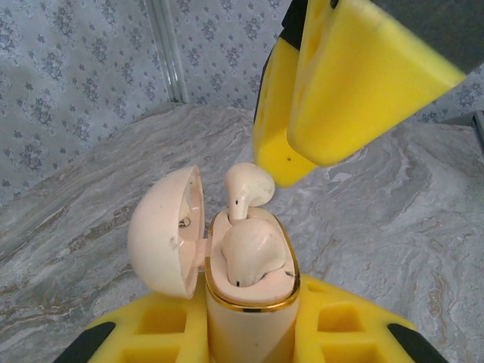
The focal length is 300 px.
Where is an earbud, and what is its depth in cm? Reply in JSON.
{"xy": [249, 185], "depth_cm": 8.6}
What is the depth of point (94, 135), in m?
0.649
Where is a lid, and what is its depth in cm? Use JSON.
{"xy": [167, 224], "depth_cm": 6.7}
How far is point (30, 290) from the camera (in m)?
0.336
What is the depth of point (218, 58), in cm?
75.2
